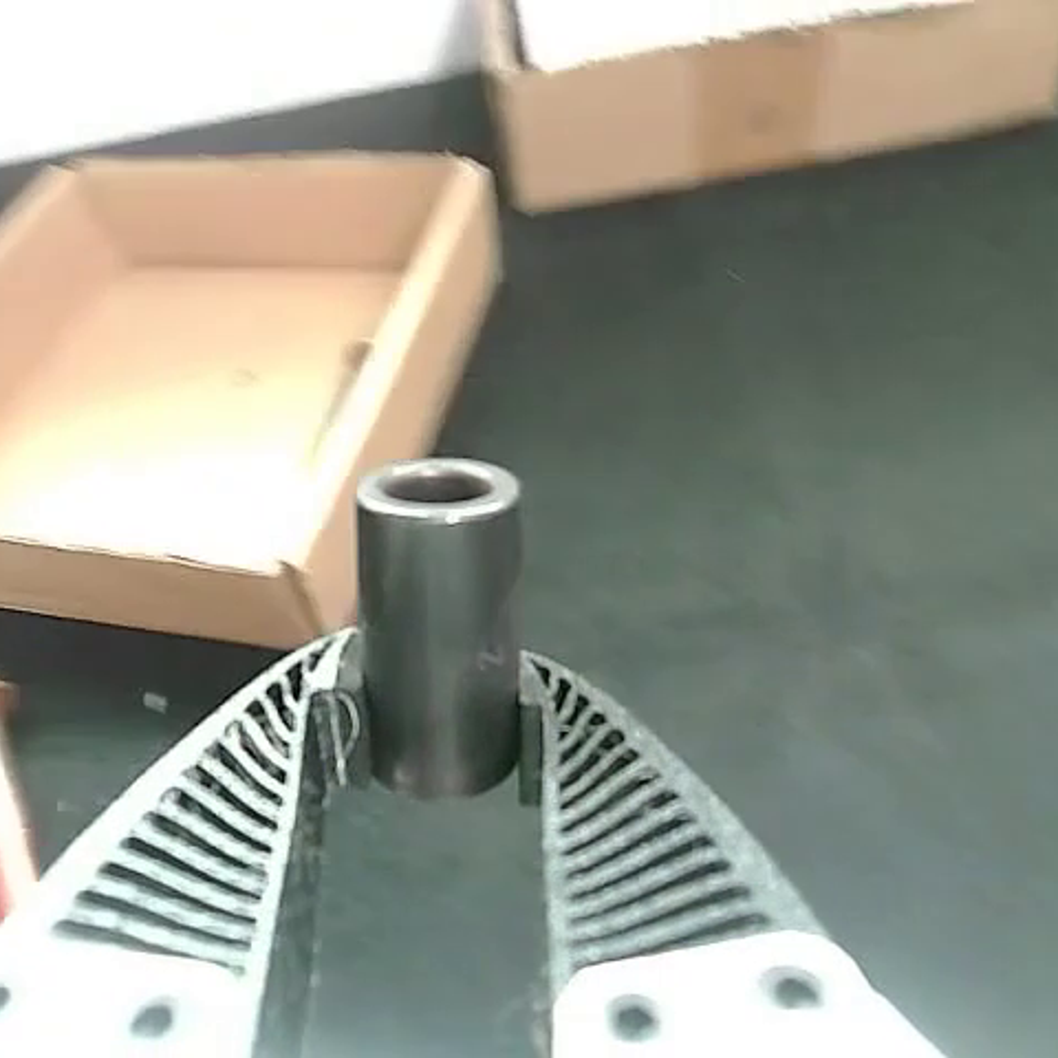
sensor-to-sleeve distance = 4 in
